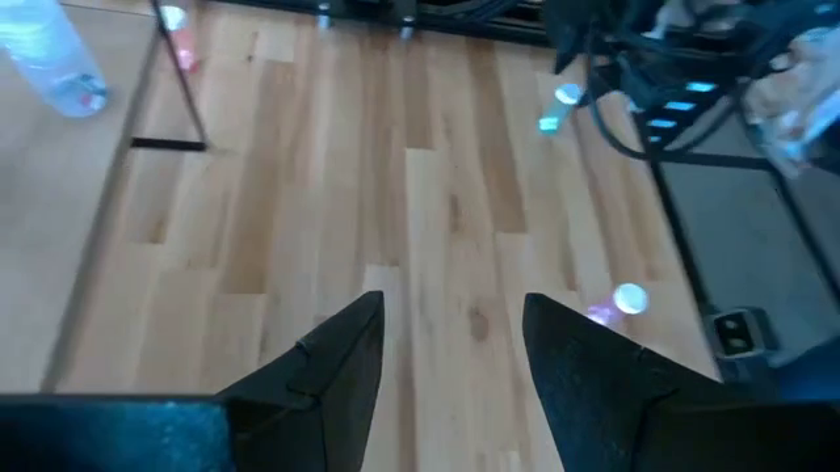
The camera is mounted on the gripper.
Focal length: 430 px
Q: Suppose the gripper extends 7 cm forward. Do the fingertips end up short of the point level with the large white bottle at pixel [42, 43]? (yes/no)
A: yes
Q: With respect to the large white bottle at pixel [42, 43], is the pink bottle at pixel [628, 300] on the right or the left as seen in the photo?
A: right
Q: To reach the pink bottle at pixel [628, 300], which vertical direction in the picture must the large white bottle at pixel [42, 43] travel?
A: down
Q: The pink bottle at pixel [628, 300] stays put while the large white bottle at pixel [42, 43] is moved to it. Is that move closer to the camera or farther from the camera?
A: farther
